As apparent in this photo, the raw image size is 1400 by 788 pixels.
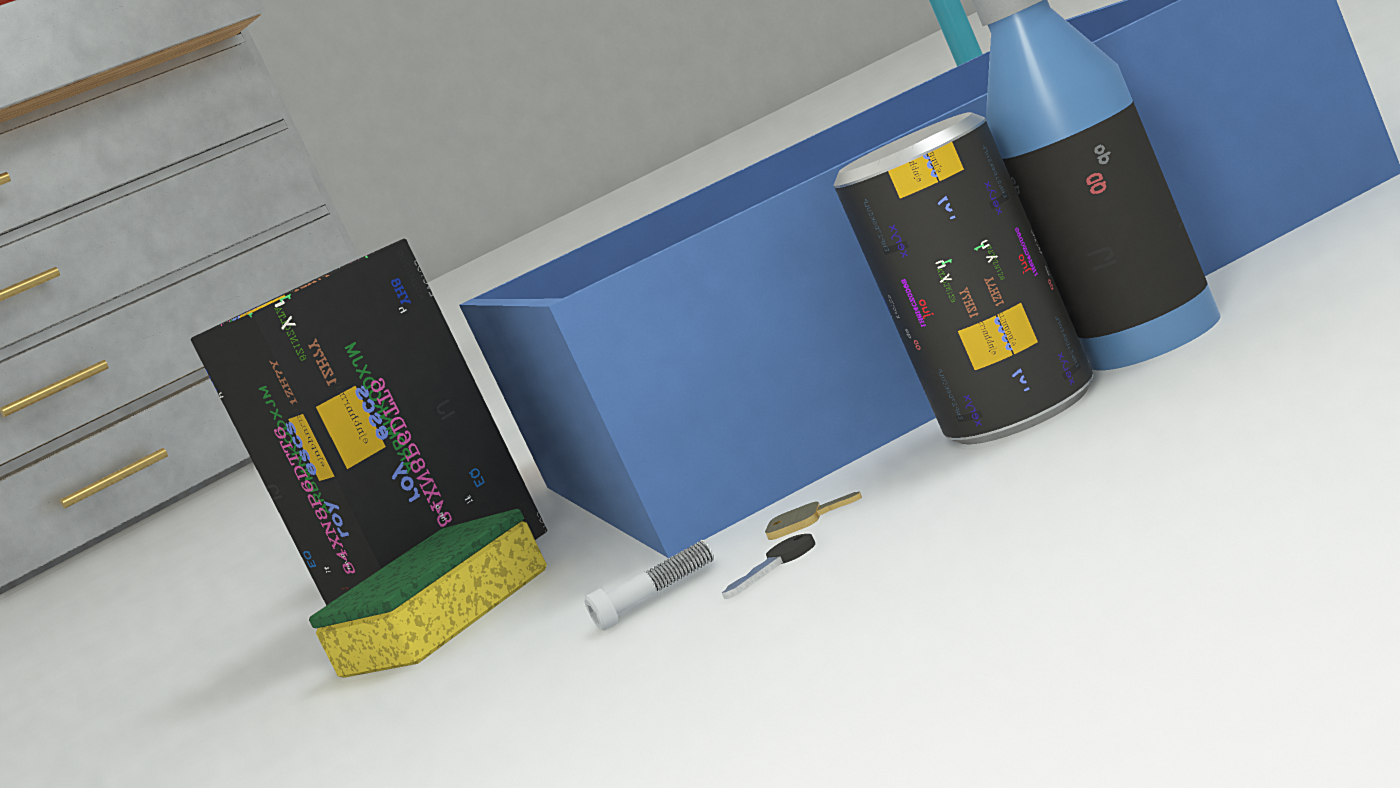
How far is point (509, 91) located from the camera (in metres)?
4.881

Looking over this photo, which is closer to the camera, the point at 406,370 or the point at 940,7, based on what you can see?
the point at 406,370

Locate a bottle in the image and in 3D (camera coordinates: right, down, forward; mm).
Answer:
(1091, 188), at (157, -83, 717)

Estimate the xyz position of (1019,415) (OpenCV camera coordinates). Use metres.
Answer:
(0.126, 0.009, 0.707)

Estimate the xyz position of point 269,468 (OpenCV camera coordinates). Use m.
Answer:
(-0.214, 0.037, 0.886)

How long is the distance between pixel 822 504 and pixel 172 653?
0.526m

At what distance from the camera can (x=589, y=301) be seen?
75.4cm

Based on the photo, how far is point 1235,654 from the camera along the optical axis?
1.422 ft

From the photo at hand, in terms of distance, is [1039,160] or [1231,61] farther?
[1231,61]

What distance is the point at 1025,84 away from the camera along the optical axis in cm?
71.7

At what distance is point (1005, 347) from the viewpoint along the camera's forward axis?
702 mm

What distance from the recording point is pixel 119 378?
6.430 feet

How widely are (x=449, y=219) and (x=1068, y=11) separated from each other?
74.35 inches

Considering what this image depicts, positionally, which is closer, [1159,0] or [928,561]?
[928,561]

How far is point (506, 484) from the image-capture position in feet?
3.026

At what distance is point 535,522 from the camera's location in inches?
36.63

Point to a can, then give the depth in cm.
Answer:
(965, 280), 69.7 cm

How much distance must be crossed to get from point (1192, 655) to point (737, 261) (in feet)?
1.195

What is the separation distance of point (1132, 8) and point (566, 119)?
13.349 feet
